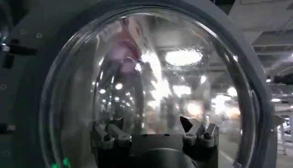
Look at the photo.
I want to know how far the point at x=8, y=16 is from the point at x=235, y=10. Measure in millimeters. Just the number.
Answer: 4697
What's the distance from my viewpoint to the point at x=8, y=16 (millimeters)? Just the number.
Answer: 255
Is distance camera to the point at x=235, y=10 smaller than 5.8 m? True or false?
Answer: true
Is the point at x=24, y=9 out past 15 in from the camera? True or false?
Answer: false
